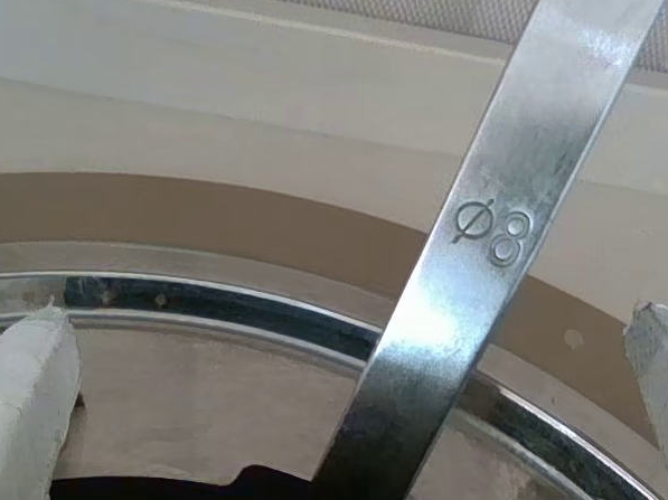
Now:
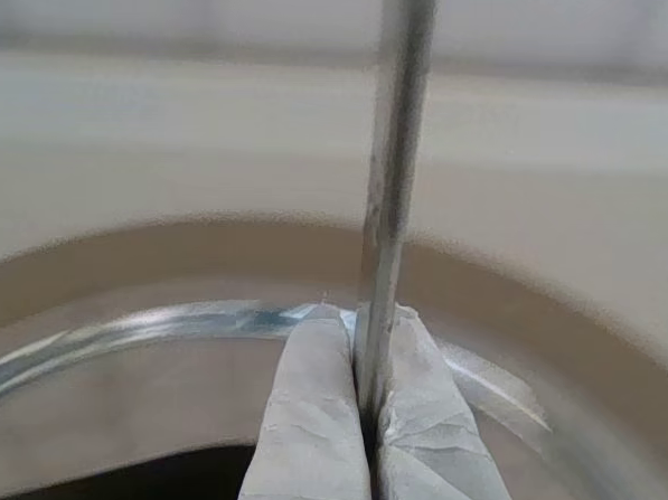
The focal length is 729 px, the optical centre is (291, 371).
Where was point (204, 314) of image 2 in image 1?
moved
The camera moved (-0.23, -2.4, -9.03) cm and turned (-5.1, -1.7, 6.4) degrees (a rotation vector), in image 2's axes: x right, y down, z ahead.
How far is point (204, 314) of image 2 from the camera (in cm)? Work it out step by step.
Match in image 1: it moved, so can't triangulate
Depth ≈ 21.3 cm
